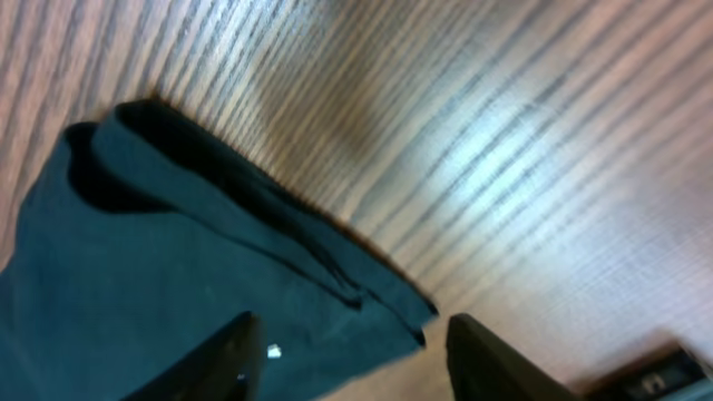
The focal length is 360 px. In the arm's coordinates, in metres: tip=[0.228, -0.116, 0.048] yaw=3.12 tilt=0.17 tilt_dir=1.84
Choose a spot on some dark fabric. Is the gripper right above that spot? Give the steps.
Dark fabric: at (169, 244)
Going straight down, the gripper lands at: (347, 208)
Gap right in the picture ~ -0.070 m
Gap up in the picture ~ -0.014 m
Picture right, in the arm's axes = (cos(yaw), sin(yaw)) = (cos(3.12), sin(3.12)) = (-1.000, 0.022)
Picture up, in the arm's axes = (-sin(yaw), cos(yaw)) = (-0.022, -1.000)
Move = gap right * picture right + gap up * picture up = -0.070 * (-1.000, 0.022) + (-0.014) * (-0.022, -1.000) = (0.070, 0.012) m
New position = tip + move = (0.228, -0.116) + (0.070, 0.012) = (0.298, -0.104) m
Distance to move = sqrt(0.070**2 + 0.012**2) = 0.071 m
Lined up (within 0.02 m)? 0.071 >= 0.02, so no
